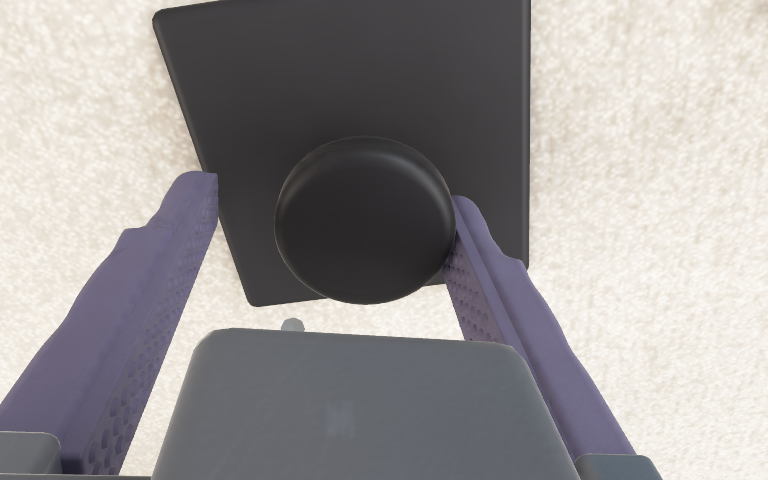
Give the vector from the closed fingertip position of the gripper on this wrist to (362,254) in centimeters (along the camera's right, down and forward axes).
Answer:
(1.1, 1.4, -2.5)

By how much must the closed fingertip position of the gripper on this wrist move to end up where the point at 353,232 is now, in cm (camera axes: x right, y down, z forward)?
(0.9, 0.8, -2.9)

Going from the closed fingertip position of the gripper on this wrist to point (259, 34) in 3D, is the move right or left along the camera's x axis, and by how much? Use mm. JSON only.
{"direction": "left", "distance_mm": 19}

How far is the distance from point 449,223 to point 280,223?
0.043 m

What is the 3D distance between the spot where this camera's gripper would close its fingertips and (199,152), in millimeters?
48

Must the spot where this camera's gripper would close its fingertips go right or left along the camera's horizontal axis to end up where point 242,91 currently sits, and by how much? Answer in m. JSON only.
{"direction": "left", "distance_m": 0.026}

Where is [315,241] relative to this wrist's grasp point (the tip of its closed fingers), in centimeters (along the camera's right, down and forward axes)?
(-0.1, 1.0, -2.7)

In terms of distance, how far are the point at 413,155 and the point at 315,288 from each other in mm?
45

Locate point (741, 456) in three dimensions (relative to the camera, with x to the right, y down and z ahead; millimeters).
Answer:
(180, 109, 273)

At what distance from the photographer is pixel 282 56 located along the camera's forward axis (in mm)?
160

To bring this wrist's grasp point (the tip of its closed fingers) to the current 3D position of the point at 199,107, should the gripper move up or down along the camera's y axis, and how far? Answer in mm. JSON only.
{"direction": "up", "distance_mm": 31}

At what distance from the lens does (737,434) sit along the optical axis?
10.39 inches

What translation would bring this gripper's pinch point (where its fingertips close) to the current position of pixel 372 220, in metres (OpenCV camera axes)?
(0.014, 0.005, -0.030)

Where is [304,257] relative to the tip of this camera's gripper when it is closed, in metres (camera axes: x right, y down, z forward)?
(-0.004, 0.014, -0.025)

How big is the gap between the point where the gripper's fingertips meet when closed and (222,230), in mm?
51

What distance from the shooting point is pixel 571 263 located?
20.7 cm

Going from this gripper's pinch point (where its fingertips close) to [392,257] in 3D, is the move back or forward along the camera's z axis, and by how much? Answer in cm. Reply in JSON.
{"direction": "back", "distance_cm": 2.4}

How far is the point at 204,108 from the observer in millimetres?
168

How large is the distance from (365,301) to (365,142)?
0.045 meters

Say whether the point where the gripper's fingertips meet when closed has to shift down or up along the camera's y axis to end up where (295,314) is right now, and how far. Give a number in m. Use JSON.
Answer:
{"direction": "down", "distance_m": 0.040}
